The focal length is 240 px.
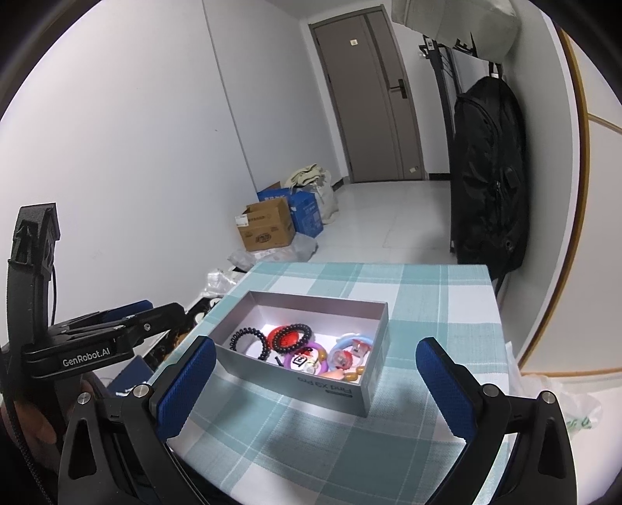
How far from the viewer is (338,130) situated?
225.0 cm

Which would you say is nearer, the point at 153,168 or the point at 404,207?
the point at 153,168

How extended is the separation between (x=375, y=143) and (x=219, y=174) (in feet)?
5.705

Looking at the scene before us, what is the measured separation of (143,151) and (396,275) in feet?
3.602

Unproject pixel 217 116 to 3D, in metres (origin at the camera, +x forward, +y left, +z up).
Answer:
(1.060, 0.556, 0.857)

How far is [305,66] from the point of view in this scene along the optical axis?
1.734 metres

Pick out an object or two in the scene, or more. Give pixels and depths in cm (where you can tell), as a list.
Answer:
- shallow grey box [311,382]: 18.2 cm
- black beaded bracelet [248,340]
- purple ring [305,359]

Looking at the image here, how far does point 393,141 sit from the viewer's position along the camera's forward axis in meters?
2.103

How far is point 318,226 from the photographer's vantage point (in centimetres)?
157.0

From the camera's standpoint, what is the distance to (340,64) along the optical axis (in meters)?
1.791

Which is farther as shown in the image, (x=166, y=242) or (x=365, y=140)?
(x=365, y=140)

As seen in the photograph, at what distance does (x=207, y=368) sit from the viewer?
3.53 inches

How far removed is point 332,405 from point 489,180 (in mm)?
439

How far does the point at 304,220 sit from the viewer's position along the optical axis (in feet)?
4.691

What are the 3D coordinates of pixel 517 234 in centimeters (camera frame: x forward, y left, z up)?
(34.5, -39.4, 6.9)

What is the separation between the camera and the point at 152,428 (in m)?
0.044

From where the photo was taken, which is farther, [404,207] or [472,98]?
[404,207]

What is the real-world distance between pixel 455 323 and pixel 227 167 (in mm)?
1327
